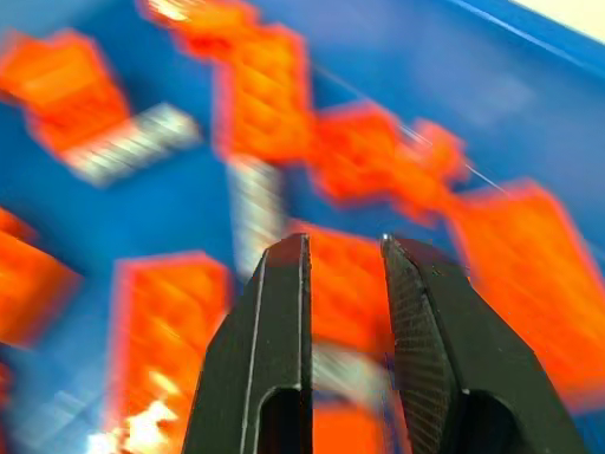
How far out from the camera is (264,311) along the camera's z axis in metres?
0.07

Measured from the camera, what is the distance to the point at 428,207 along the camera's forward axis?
148 mm

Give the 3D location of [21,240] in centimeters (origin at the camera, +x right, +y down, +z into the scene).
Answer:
(-9.4, 0.5, 15.0)

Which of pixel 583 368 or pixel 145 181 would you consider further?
pixel 145 181

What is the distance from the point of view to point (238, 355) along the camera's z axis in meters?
0.07

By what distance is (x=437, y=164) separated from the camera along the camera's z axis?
0.494ft

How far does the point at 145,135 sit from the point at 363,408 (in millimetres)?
117

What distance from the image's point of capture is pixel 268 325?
0.227 ft

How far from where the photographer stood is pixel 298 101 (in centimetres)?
16.5

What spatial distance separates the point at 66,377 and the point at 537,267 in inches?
5.43

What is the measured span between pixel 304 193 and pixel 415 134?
0.139ft

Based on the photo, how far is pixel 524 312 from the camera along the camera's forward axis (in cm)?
12.2

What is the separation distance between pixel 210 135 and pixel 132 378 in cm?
9.1

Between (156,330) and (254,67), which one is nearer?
(156,330)

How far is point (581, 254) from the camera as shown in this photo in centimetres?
12.8

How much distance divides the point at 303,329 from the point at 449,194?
0.315 feet

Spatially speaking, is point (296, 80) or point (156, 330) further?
point (296, 80)

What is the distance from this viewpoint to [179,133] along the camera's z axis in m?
0.17

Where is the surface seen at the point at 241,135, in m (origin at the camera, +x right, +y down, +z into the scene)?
(-0.021, -0.032, 0.160)

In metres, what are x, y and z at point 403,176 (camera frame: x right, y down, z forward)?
(0.031, -0.016, 0.148)

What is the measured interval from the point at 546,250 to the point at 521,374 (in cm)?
7.8
